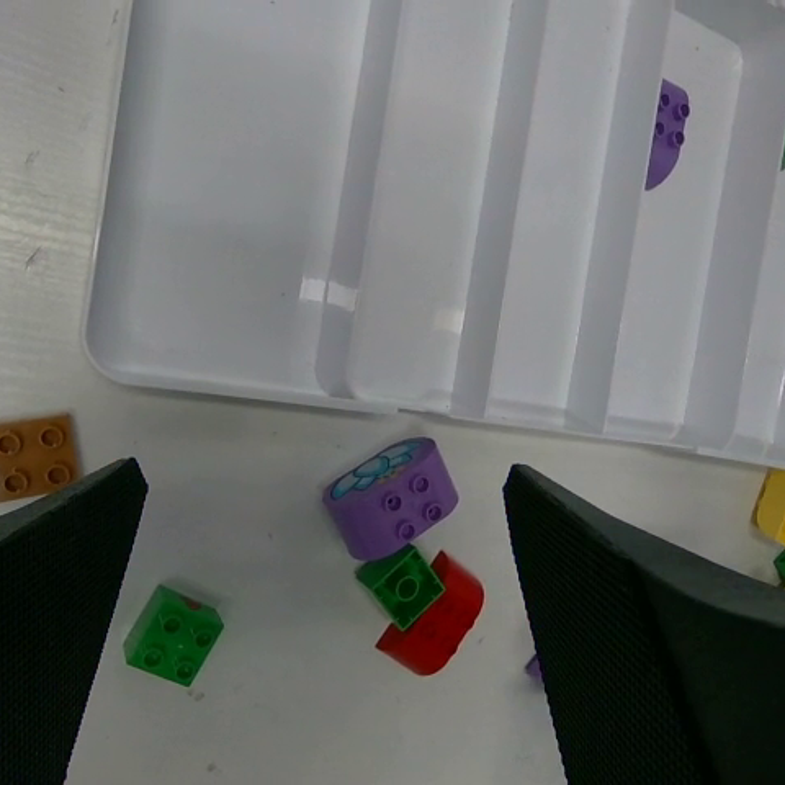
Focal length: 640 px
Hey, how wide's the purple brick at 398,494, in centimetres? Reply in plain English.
5.8 centimeters or so.
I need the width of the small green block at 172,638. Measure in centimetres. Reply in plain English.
Just about 3.5 centimeters.
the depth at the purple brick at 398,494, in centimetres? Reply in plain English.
I'd say 29.2 centimeters.
